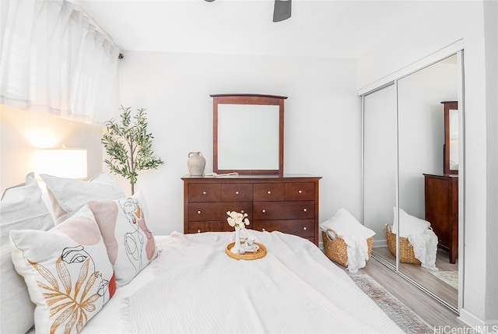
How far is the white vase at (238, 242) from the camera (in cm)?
152.2
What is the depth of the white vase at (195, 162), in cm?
286.5
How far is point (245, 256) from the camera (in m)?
1.44
